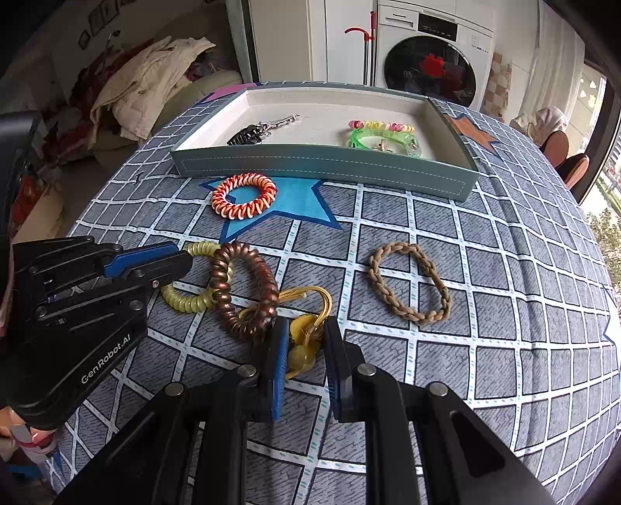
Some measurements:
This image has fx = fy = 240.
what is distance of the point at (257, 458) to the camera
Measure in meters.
0.091

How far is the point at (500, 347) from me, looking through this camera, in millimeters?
110

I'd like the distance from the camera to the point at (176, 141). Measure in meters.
0.286

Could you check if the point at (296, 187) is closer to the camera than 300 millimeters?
Yes

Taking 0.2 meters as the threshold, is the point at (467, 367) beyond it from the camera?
No

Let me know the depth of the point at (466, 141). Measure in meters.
0.246

